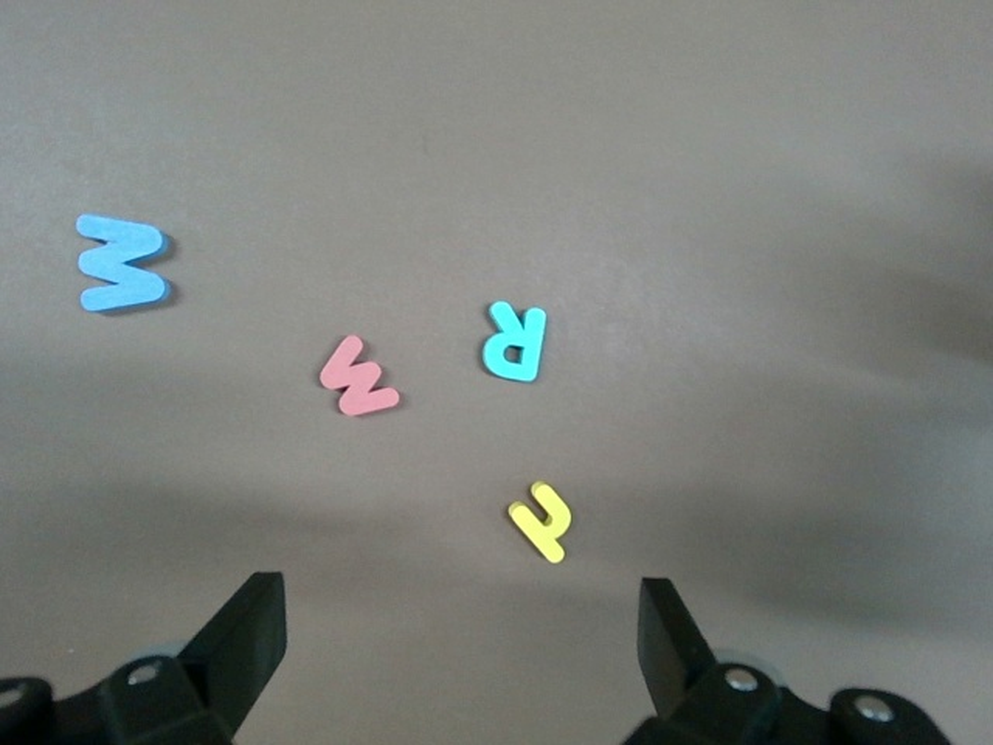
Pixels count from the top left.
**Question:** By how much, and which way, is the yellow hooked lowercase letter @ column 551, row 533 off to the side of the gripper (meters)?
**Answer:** 0.03 meters right.

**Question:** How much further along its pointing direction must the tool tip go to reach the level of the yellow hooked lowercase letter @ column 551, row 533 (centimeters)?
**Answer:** Still 11 centimeters.

